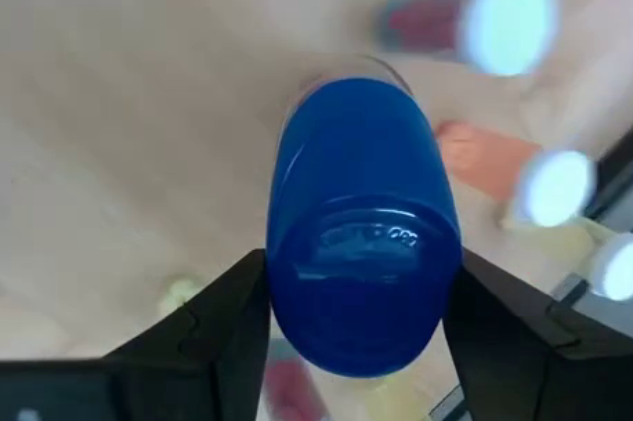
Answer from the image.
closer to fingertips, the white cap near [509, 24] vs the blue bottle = blue bottle
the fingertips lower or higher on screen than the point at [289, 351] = higher
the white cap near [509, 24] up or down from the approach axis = up
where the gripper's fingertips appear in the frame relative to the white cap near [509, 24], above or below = below
